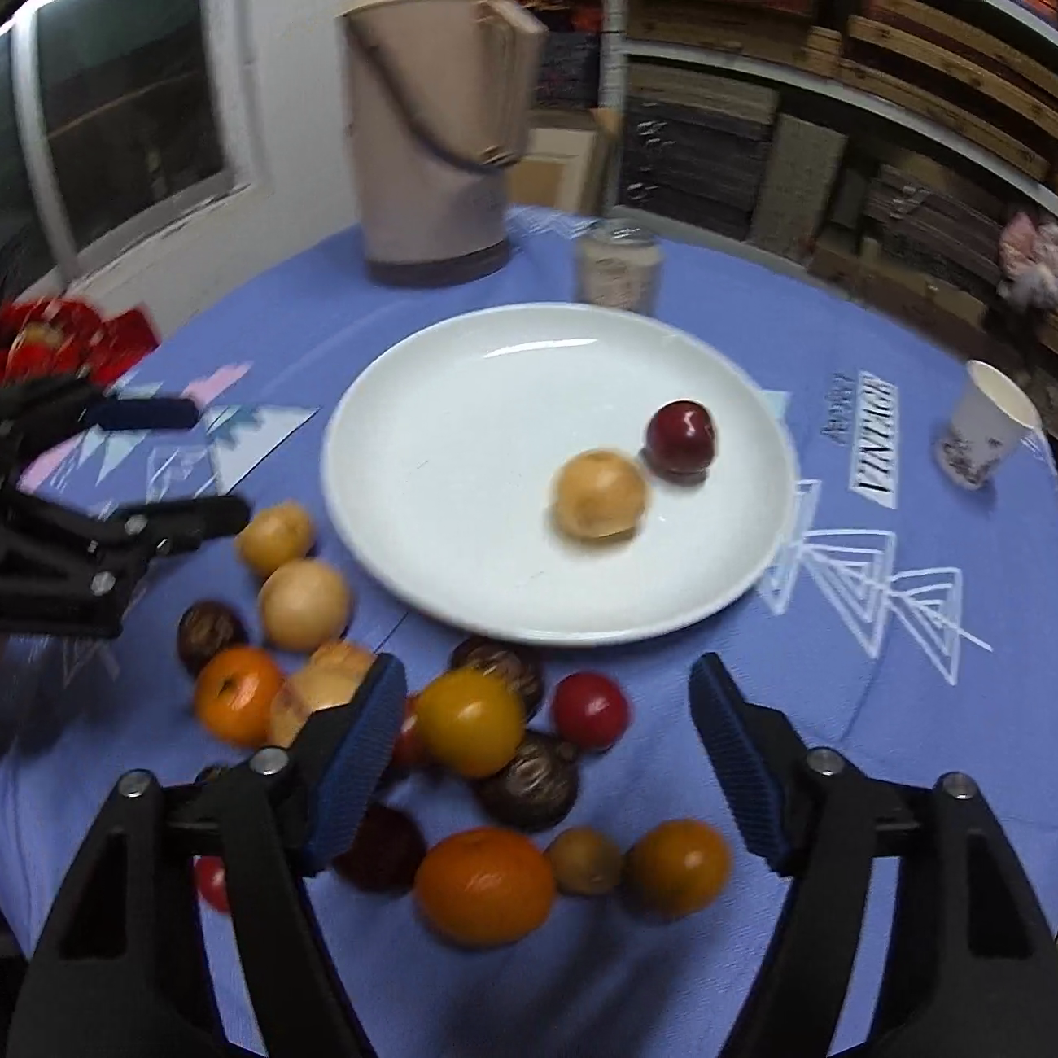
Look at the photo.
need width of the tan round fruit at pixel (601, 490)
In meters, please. 0.043 metres
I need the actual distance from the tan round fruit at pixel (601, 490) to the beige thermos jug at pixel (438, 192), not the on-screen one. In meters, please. 0.336 metres
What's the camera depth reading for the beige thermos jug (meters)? 0.358 metres
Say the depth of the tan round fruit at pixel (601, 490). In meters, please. 0.221 metres
